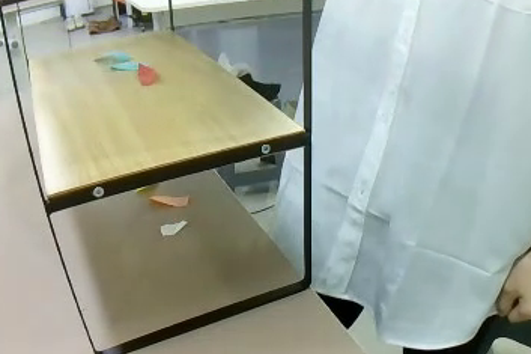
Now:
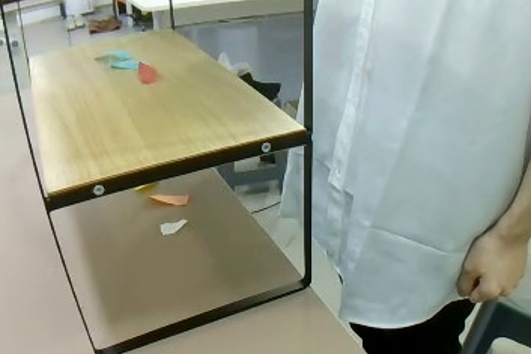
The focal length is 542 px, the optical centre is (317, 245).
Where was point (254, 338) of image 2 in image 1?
[255, 339]
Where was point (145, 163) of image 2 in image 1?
[145, 165]
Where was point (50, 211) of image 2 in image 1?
[50, 213]
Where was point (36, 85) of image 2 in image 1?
[36, 86]
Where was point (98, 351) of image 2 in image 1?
[98, 353]
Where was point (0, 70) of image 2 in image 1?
[0, 71]
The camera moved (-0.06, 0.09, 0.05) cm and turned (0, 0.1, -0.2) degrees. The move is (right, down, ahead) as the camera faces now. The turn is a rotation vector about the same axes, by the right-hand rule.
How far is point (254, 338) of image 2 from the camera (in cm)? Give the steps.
Same point in image 1: (255, 339)
Lens distortion: small
Without the rotation = (255, 339) rotated by (0, -0.1, 0.2) degrees = (254, 339)
Shift in y = 339 - 338 = 1 px, too small to triangulate
Estimated depth ≈ 46.8 cm
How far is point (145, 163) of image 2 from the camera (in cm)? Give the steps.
Same point in image 1: (145, 165)
Lens distortion: too large to triangulate
Estimated depth ≈ 38.2 cm
